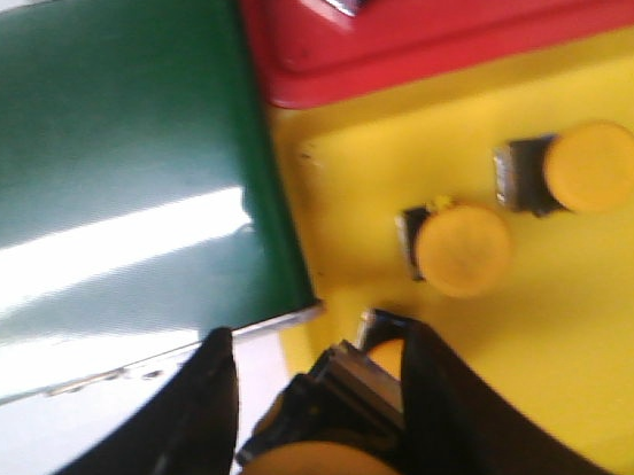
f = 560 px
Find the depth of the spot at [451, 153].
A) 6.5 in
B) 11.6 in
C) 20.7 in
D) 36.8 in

B)

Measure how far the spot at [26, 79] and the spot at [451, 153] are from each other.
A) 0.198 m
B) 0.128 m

A)

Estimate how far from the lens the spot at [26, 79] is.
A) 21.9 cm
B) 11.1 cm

A)

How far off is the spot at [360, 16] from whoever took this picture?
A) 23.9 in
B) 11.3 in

B)

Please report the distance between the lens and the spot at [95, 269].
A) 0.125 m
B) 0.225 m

B)

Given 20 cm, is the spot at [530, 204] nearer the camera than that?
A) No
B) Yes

A)

